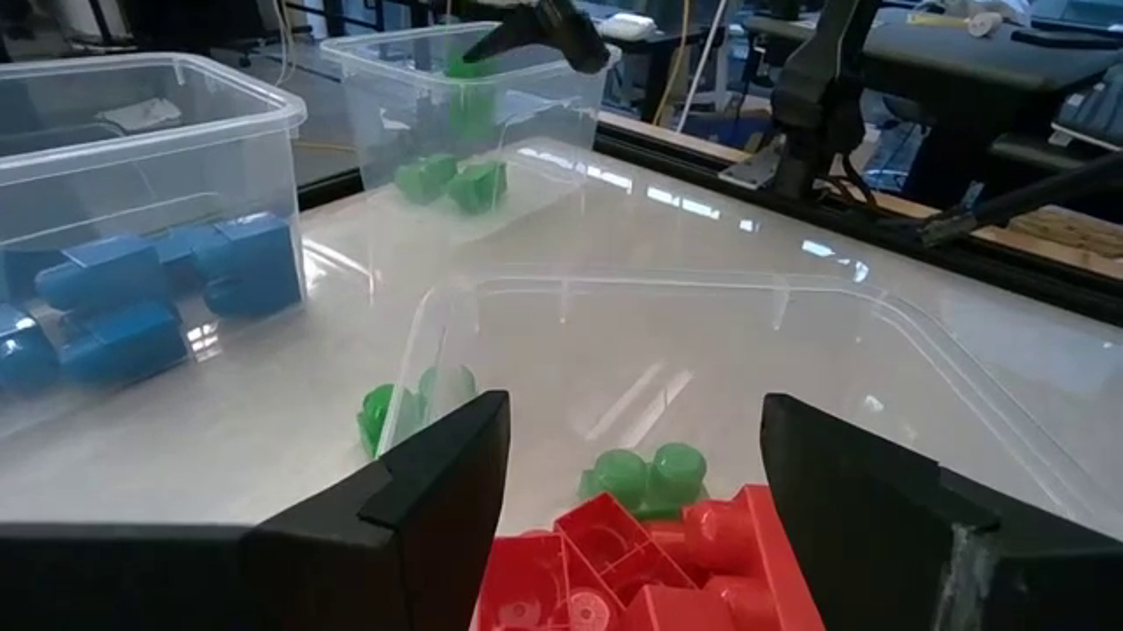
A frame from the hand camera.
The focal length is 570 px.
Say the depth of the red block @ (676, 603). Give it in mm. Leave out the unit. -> 201
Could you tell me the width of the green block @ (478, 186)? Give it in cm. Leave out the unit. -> 5.4
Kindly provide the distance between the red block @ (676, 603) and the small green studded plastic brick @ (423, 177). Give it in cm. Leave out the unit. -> 43.3
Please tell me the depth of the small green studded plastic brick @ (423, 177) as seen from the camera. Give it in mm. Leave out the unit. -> 524
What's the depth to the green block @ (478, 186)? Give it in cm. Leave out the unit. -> 52.9
